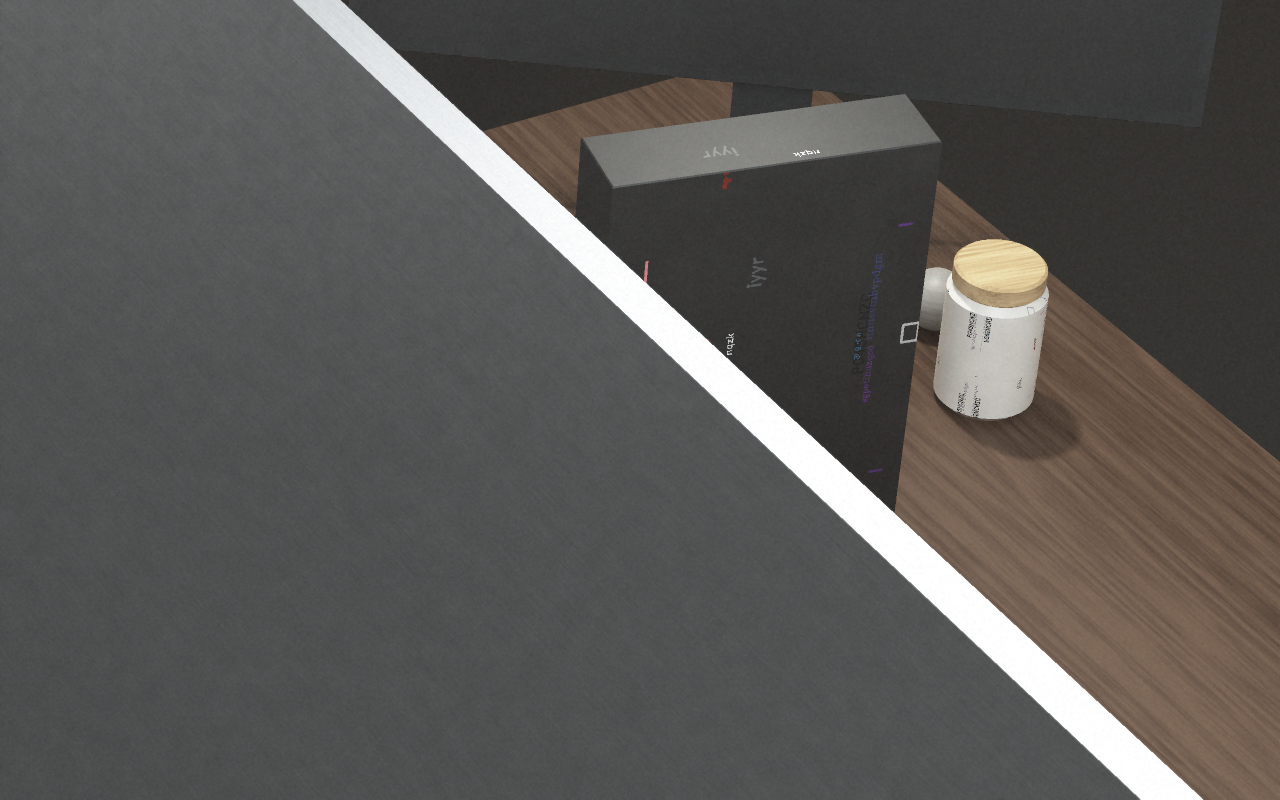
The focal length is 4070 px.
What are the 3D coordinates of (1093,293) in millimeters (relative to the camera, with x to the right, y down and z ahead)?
(436, -102, 3917)

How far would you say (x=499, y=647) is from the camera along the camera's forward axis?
1.908 metres

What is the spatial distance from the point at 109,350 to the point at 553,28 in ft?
2.069

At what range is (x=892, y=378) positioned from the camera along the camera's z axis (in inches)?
98.53

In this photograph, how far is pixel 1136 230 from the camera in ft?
13.165

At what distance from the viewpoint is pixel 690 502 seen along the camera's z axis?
1711 mm

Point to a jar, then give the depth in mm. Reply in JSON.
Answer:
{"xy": [992, 330], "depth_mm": 2628}

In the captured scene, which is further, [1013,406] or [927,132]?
[1013,406]

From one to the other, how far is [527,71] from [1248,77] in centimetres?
75.8

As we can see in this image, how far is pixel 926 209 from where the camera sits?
7.985 ft

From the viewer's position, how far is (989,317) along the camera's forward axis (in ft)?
8.606

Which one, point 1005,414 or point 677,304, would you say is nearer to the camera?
point 677,304

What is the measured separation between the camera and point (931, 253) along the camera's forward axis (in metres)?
2.836

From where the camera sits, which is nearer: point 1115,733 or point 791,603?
point 1115,733

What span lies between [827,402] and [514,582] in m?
0.649

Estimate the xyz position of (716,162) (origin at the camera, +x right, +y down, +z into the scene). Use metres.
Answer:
(0.045, -0.138, 2.372)

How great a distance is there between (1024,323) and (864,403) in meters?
0.173

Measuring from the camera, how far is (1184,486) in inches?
103.66
